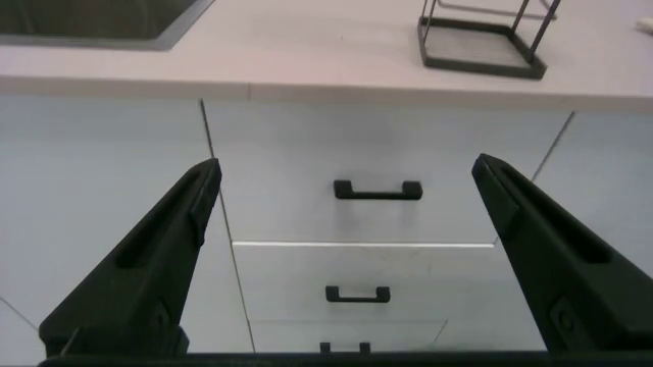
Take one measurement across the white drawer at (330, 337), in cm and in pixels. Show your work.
Actual size: about 36.1 cm
Opposite edges: (252, 337), (436, 337)
Size in pixels = 436 - 252 = 184 px
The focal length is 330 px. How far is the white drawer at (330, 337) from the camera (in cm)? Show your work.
Depth = focal length * actual size / size in pixels = 330 * 36.1 / 184 = 64.7 cm
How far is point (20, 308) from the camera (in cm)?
52.8
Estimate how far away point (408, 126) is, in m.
0.325
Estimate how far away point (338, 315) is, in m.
0.576
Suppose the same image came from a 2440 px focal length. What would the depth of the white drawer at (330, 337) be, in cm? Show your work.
Depth = focal length * actual size / size in pixels = 2440 * 36.1 / 184 = 478.7 cm
